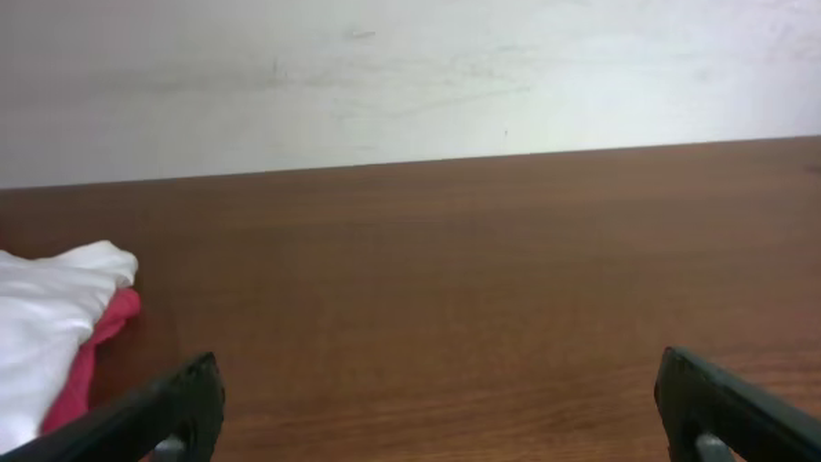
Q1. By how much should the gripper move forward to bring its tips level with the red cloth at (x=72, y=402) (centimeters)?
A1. 12.5 centimeters from the fingertips.

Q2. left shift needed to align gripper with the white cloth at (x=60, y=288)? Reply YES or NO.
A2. YES.

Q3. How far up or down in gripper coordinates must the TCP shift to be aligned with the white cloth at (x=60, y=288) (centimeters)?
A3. You'd move 11.6 centimeters down.

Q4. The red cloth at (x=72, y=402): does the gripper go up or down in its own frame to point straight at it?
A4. Move the gripper down.

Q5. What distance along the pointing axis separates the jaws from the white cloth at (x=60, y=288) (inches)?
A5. Still 7.5 inches.

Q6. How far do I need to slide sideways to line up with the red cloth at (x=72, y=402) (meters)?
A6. About 0.230 meters left, I think.

